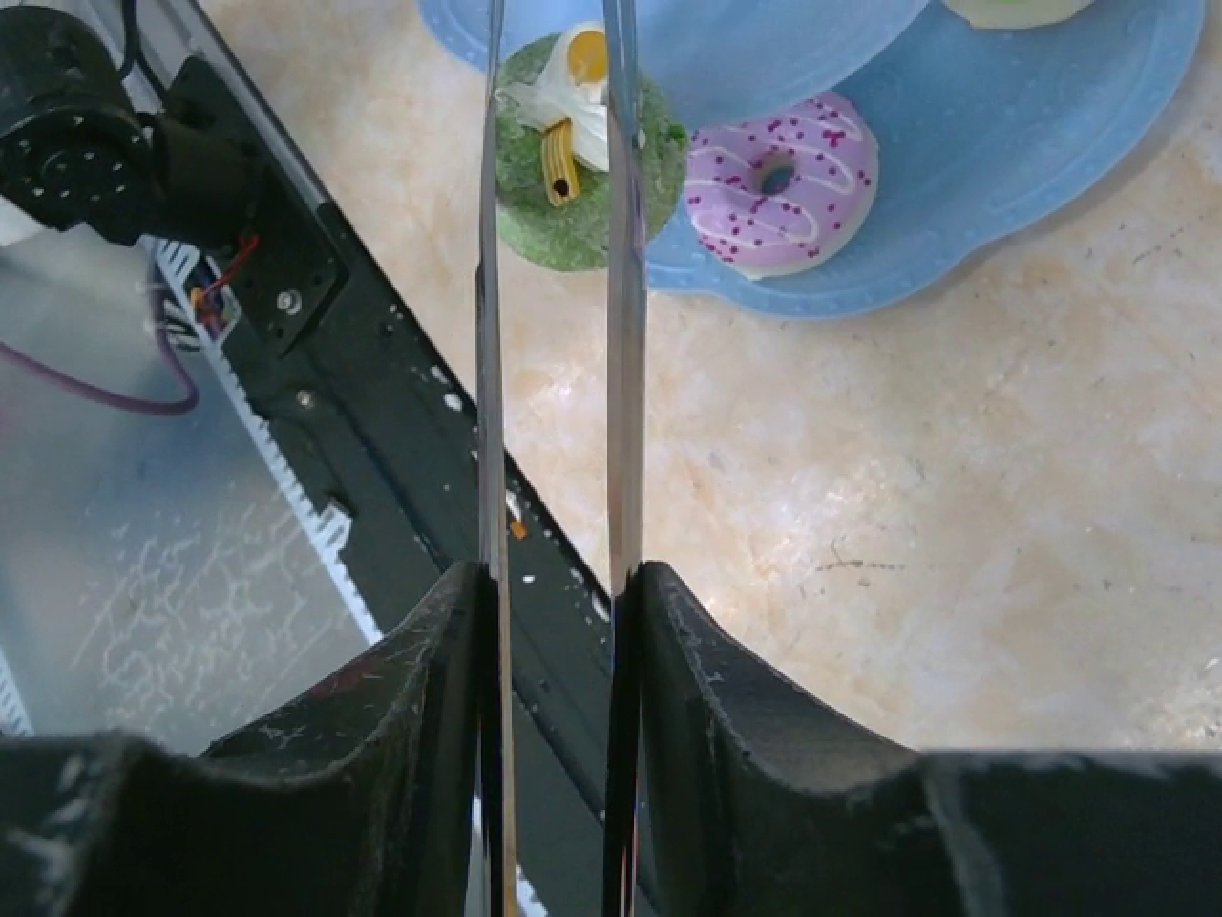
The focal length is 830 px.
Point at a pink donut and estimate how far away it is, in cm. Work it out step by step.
Position in the image: (781, 228)
Opposite edges: (692, 218), (877, 162)
Size in the image = sqrt((877 - 692)^2 + (218 - 162)^2) = 193 px
Physical size: about 6.4 cm
Distance from the camera = focal length * physical size / size in the image = 830 * 6.4 / 193 = 27.5 cm
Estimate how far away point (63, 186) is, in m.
0.373
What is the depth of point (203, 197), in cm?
43.4
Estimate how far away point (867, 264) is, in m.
0.292
